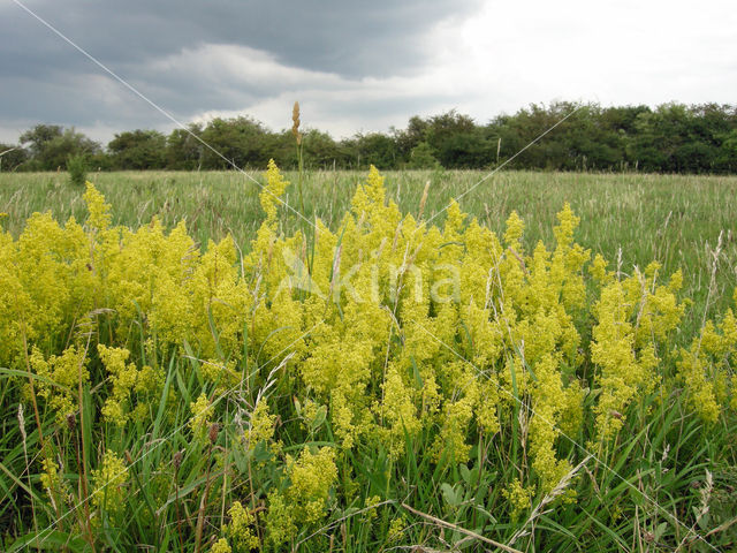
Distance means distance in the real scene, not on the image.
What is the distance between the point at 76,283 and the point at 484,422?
2.36 metres

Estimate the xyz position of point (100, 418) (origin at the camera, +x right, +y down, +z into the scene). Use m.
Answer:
(-1.28, 0.68, 2.30)

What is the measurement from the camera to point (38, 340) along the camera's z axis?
8.14 feet

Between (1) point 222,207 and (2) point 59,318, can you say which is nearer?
(2) point 59,318

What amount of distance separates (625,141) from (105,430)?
52897 mm

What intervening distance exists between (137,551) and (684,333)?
142 inches

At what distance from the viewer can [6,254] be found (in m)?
2.46

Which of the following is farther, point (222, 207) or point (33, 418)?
point (222, 207)

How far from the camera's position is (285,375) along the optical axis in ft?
7.64

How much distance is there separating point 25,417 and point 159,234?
1123 mm

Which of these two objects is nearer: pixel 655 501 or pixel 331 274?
pixel 655 501

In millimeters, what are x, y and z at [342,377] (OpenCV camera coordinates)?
(-110, 427, 2045)

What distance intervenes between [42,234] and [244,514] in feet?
6.61

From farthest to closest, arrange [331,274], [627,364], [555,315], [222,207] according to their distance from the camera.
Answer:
[222,207]
[331,274]
[555,315]
[627,364]

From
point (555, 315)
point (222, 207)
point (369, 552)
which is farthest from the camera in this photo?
point (222, 207)

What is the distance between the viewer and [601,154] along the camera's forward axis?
4206 cm

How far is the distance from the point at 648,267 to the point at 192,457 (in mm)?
3263

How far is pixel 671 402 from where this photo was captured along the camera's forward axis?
2.60 meters

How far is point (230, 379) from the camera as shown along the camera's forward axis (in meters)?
2.27

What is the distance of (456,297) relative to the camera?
287 cm

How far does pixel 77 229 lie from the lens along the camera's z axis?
289cm

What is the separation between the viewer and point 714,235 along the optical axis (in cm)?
693

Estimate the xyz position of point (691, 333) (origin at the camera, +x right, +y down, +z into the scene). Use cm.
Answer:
(232, 41, 347)
